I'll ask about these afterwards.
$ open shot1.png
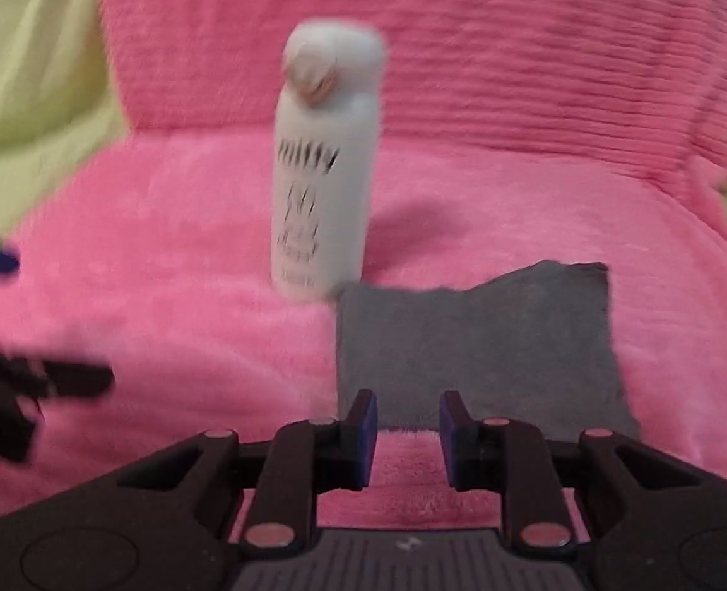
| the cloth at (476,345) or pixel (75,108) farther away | pixel (75,108) |
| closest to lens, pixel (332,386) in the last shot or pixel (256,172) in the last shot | pixel (332,386) in the last shot |
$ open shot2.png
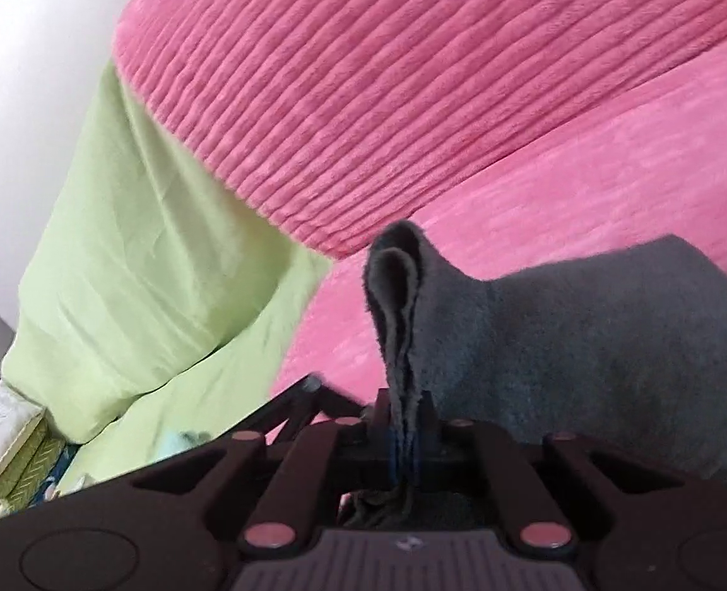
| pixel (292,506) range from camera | 6.4cm |
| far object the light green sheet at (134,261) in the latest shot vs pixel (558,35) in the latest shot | the light green sheet at (134,261) in the latest shot |
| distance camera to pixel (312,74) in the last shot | 45.5cm |
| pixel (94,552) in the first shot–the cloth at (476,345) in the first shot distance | 26.5cm |
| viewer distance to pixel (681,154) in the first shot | 51.8cm |
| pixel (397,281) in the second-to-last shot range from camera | 36.4cm |
